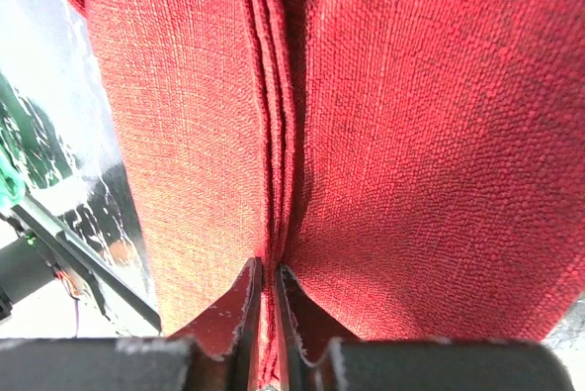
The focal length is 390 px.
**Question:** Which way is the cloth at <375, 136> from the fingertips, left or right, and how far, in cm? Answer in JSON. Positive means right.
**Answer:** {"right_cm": 2.8}

